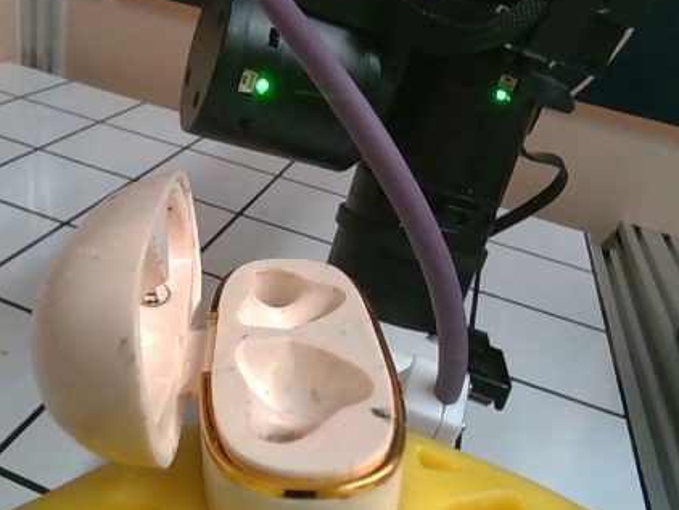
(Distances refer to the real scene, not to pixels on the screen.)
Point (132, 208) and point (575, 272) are 21.7 inches apart.
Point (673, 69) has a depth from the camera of 25.3 inches.
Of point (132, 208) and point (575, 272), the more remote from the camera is point (575, 272).
